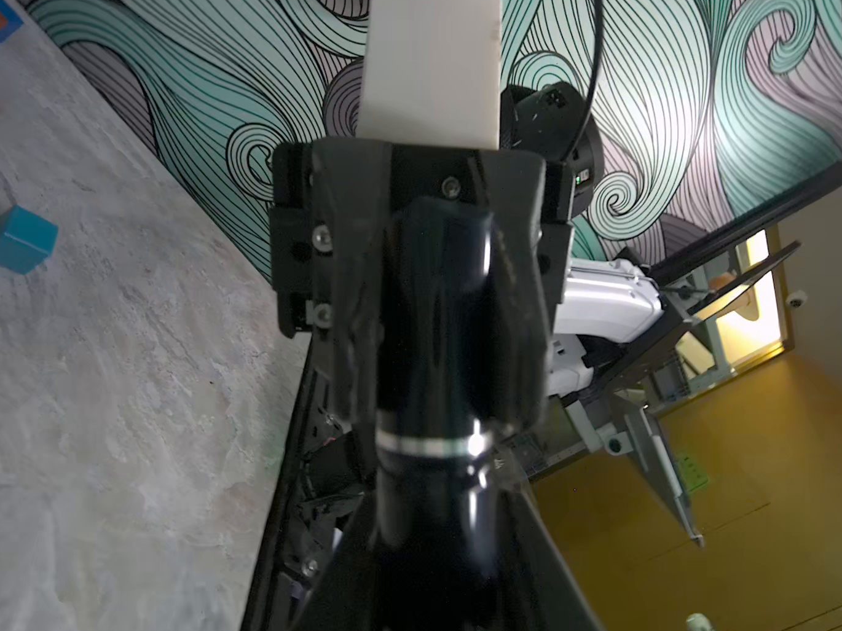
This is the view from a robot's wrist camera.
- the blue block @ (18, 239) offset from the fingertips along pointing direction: 0.207 metres
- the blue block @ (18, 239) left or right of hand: Left
